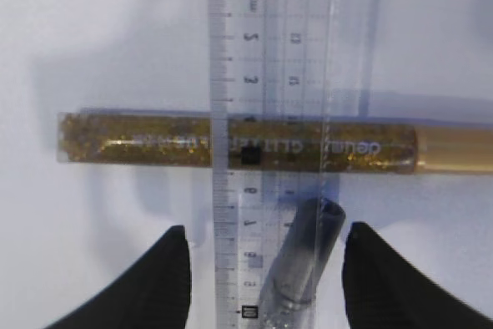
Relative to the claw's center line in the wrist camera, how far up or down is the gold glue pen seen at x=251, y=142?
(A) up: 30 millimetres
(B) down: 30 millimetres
A
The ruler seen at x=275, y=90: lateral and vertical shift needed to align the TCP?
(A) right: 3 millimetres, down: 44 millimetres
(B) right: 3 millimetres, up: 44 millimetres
B
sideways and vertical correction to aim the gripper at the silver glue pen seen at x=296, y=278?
Right: 9 millimetres, down: 14 millimetres
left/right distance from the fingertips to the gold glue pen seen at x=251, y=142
Left: 3 millimetres
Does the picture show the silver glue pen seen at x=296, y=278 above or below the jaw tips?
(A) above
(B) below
B
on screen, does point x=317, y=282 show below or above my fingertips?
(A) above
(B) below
B
